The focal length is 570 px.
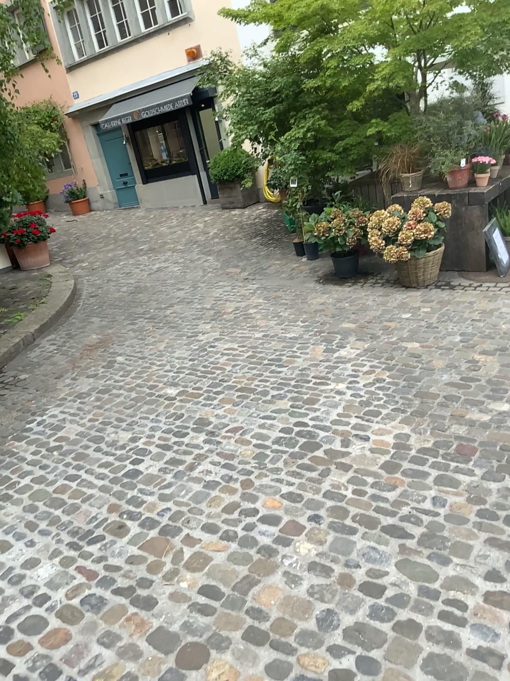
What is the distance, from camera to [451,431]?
2791 mm

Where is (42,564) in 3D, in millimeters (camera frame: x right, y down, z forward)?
(-901, 947, 2403)

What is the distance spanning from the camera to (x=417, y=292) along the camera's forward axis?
4.89 m

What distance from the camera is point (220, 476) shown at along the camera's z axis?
2770 mm

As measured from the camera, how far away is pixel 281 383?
11.9 ft

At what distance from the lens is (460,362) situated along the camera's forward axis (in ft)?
11.4

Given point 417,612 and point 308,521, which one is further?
point 308,521

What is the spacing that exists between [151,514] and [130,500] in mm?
180

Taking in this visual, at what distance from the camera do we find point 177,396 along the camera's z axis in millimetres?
3736

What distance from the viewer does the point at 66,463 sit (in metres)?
3.18

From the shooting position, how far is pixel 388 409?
311cm

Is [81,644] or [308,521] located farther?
[308,521]

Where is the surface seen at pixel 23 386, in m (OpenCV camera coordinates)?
(-1.82, 0.36, 4.45)

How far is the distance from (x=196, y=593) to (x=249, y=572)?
0.69ft

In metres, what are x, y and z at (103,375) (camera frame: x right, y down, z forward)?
(-1.16, 0.27, 4.33)

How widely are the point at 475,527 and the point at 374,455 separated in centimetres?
64

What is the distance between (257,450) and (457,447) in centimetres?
98

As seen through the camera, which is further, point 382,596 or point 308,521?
point 308,521

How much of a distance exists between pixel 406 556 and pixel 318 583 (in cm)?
34

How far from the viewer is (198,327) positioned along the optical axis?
498 centimetres

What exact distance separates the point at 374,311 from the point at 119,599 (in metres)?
3.12
